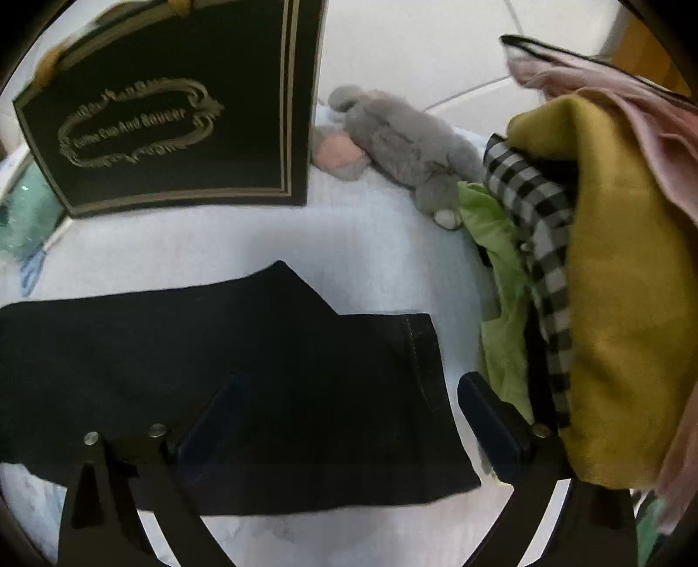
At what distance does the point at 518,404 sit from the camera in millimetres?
144

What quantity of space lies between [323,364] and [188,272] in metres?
0.12

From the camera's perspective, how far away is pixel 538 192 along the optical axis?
4.04 inches

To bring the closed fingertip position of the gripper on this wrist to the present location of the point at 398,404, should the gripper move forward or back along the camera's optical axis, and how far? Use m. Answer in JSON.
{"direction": "forward", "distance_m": 0.032}

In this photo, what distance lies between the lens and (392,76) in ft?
1.19

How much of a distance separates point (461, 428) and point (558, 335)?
106mm

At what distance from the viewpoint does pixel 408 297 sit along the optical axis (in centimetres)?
19.5

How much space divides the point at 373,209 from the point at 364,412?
0.539 feet

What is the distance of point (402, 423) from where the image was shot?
6.15 inches

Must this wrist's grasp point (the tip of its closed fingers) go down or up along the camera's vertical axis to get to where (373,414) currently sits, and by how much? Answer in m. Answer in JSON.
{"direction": "down", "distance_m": 0.040}

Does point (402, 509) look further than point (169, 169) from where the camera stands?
No

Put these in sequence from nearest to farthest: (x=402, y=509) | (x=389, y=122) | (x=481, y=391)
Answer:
(x=481, y=391) < (x=402, y=509) < (x=389, y=122)

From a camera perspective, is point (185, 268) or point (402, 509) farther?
point (185, 268)

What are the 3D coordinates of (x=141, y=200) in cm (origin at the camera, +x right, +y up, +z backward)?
(-19.0, 8.5, -18.1)

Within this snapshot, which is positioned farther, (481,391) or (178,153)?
(178,153)

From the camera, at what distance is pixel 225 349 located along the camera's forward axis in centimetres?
15.6

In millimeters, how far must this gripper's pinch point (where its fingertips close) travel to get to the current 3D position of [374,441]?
62

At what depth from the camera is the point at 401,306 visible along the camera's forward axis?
0.19 meters

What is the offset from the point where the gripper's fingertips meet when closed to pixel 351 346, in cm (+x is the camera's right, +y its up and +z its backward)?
(0.1, 0.2, -4.2)

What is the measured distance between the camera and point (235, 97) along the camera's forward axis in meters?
0.12

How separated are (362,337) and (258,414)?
0.08 metres

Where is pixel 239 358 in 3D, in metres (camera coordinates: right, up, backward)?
(-0.068, -0.041, -0.155)

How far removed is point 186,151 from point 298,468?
0.749ft

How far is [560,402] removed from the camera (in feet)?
0.28

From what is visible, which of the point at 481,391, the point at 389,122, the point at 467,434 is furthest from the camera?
the point at 389,122

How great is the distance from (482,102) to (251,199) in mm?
516

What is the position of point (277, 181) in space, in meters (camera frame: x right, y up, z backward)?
(-0.055, 0.086, -0.190)
